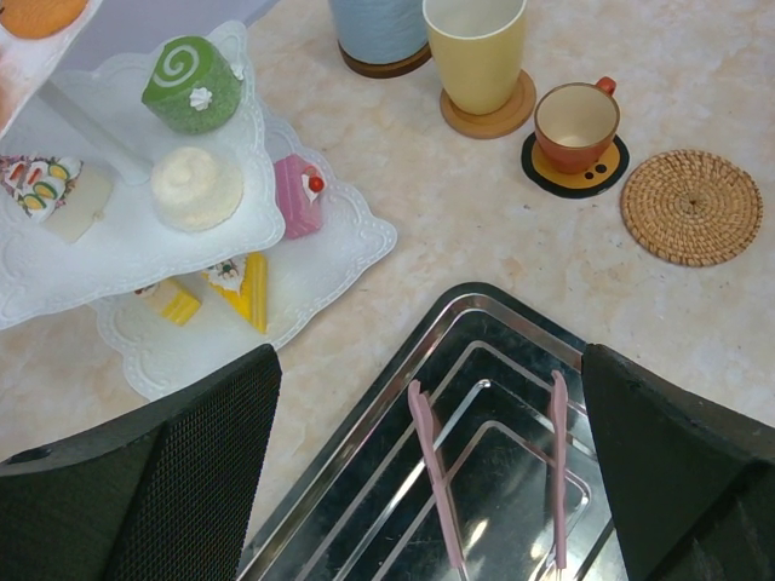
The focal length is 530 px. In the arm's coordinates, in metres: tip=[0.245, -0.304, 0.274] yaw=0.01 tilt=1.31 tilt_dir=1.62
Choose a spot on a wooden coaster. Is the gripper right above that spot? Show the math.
Wooden coaster: at (690, 196)
Where the gripper would land: (489, 465)
Gap right in the image ≈ 0.176 m
Gap up in the image ≈ 0.205 m
Image right, in the arm's axes = (cos(yaw), sin(yaw)) = (cos(0.01), sin(0.01)) = (1.000, 0.010)
Image up, in the arm's axes = (-sin(yaw), cos(yaw)) = (-0.010, 1.000)
Move = gap right × image right + gap up × image up = 0.176 × (1.000, 0.010) + 0.205 × (-0.010, 1.000) = (0.174, 0.207) m
Goal = tip + move = (0.245, -0.304) + (0.174, 0.207) = (0.419, -0.097) m
Length of the move = √(0.174² + 0.207²) = 0.270 m
Lined up (within 0.02 m)? 0.270 ≥ 0.02, so no
